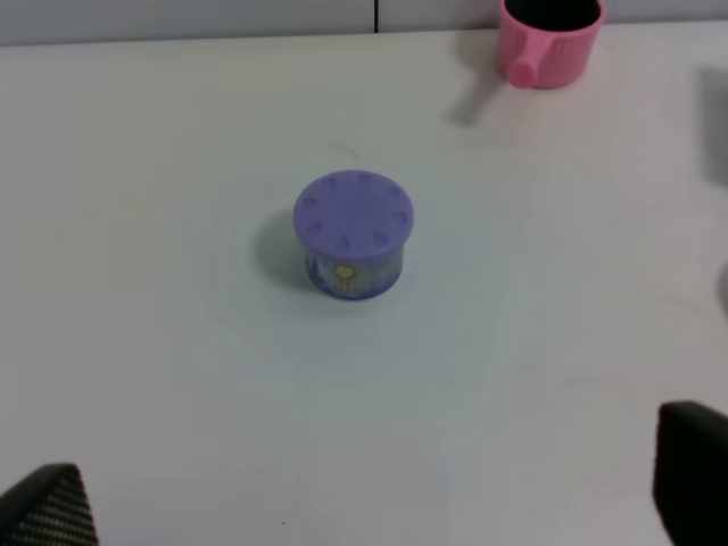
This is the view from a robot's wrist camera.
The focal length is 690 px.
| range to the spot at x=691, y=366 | 390 millimetres |
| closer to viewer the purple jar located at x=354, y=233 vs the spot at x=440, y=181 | the purple jar located at x=354, y=233 |
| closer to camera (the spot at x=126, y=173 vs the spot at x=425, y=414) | the spot at x=425, y=414 |
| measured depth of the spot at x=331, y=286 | 415 millimetres |
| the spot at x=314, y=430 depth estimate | 367 millimetres |
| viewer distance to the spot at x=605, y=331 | 406 millimetres |
